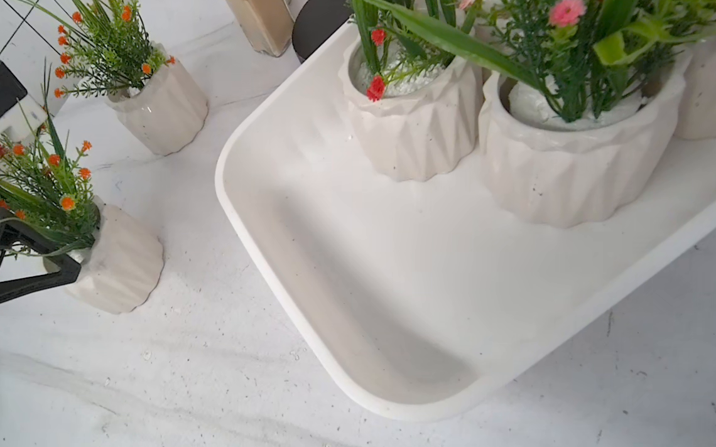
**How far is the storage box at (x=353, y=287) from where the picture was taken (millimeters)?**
326 mm

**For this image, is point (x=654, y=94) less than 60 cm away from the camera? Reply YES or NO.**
YES

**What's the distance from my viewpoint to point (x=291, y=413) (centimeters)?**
29.6 cm

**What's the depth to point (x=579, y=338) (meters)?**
0.279 m

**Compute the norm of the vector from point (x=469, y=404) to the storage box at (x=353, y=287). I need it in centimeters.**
13.3 cm

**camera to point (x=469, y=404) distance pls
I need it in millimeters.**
209 mm

